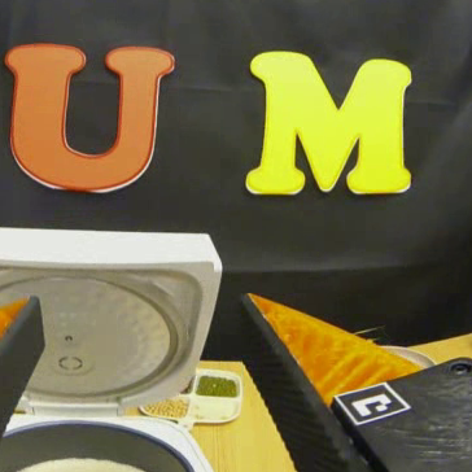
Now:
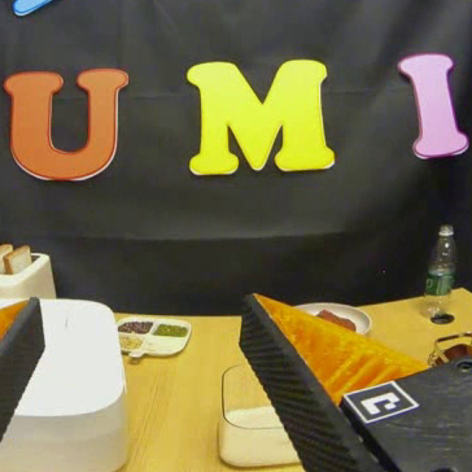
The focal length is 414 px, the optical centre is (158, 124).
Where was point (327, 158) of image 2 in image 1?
[403, 181]
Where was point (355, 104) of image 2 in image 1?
[437, 119]
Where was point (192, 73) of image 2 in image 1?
[257, 63]
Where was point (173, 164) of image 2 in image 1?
[224, 178]
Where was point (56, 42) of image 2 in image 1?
[79, 7]
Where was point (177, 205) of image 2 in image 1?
[223, 229]
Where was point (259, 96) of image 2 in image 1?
[336, 100]
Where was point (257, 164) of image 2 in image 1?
[326, 183]
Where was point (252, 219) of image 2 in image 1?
[311, 250]
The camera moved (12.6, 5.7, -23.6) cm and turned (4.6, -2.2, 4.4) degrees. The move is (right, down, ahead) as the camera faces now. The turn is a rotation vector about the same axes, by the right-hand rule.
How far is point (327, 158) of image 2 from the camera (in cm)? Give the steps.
Match in image 1: (403, 181)
Lens distortion: too large to triangulate
Depth by eye ≈ 93.8 cm
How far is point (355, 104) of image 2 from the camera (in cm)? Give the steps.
Match in image 1: (437, 119)
Lens distortion: too large to triangulate
Depth by eye ≈ 94.6 cm
